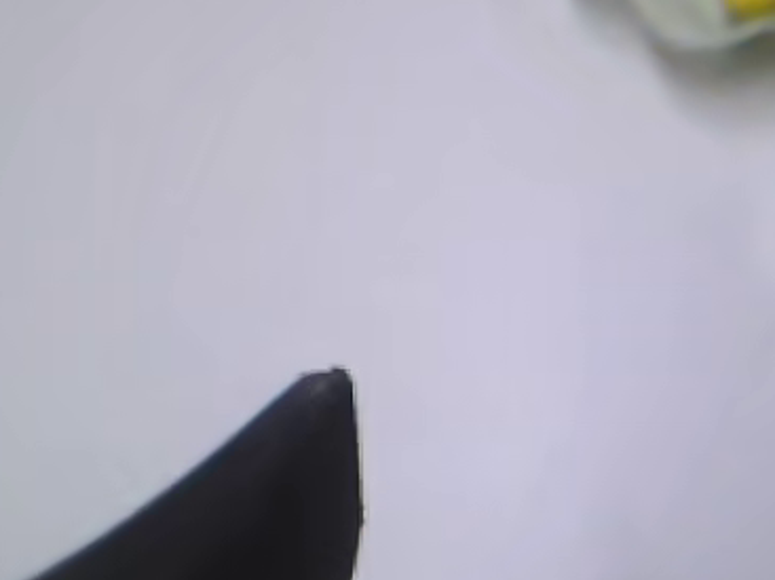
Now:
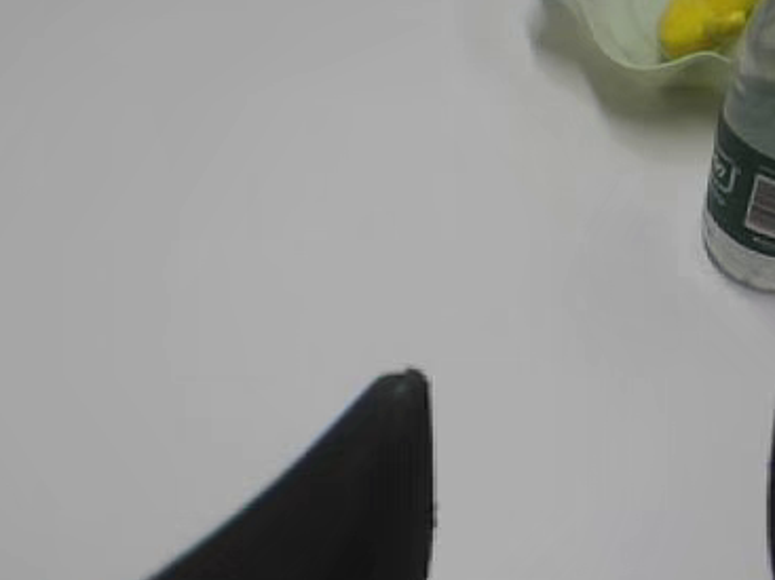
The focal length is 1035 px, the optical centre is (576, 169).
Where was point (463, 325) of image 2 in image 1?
[520, 371]
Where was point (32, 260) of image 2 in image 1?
[54, 321]
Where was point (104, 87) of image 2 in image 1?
[106, 95]
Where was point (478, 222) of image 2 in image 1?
[527, 235]
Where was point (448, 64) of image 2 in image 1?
[480, 26]
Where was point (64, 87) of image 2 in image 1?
[63, 99]
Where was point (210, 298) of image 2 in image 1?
[243, 355]
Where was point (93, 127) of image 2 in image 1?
[100, 148]
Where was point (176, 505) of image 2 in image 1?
out of view
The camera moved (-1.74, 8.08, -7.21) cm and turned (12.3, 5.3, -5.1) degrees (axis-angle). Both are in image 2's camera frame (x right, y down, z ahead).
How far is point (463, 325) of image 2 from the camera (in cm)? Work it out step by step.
Same point in image 1: (520, 371)
Lens distortion: small
Corrected for the turn = (520, 371) rotated by (-12.3, -5.3, 5.1) degrees = (386, 608)
Shift in y = 608 - 325 = 283 px
Pixels from centre = 608 - 169 = 439 px
Depth = (focal length · move down - pixels from centre · move ahead) / shift = (1035 · 8.08 - 439 · (-7.21)) / 283 = (8362.8 - (-3165.19)) / 283 = 11527.99 / 283 = 40.7 cm
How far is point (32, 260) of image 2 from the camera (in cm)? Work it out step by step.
Same point in image 1: (54, 321)
Lens distortion: small
Corrected for the turn = (54, 321) rotated by (-12.3, -5.3, 5.1) degrees = (-129, 516)
Shift in y = 516 - 260 = 256 px
Pixels from centre = 516 - 169 = 347 px
Depth = (focal length · move down - pixels from centre · move ahead) / shift = (1035 · 8.08 - 347 · (-7.21)) / 256 = (8362.8 - (-2501.87)) / 256 = 10864.67 / 256 = 42.4 cm
